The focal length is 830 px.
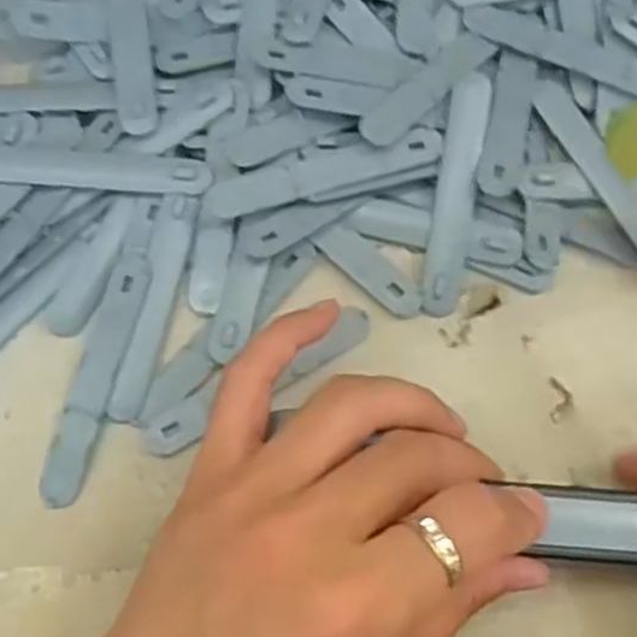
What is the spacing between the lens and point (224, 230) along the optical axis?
12.88 inches

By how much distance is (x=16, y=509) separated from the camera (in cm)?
29.7

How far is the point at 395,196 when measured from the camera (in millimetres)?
337

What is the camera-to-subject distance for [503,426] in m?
0.312

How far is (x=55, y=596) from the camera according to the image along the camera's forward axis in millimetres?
290

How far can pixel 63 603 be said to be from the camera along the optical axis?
0.947 feet

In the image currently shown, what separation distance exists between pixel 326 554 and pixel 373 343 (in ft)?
0.422

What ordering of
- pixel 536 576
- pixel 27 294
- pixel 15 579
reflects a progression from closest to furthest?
pixel 536 576
pixel 15 579
pixel 27 294

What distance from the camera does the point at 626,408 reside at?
1.031 feet

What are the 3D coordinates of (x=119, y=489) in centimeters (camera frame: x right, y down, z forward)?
(-7.3, 6.3, 30.0)

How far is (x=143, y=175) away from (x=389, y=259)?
0.338 feet

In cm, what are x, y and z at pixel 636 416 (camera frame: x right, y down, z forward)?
(12.0, 3.7, 31.3)

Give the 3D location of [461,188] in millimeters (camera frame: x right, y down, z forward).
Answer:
(56, -51, 324)

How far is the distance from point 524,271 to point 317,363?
0.289 feet

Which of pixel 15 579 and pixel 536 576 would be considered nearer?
pixel 536 576

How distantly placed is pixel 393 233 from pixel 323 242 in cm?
2.9

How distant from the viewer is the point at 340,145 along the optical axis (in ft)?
1.094

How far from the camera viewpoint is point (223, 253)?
32.5 centimetres

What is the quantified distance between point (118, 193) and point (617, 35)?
21.4 centimetres

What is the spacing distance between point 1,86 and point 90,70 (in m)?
0.040

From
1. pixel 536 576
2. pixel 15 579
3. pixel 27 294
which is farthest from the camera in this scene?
pixel 27 294

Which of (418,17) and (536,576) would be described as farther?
(418,17)
